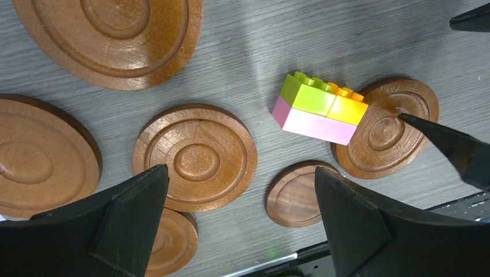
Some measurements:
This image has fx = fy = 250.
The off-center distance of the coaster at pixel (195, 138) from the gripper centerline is 4.0 cm to the left.
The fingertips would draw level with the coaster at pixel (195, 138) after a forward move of 5.5 cm.
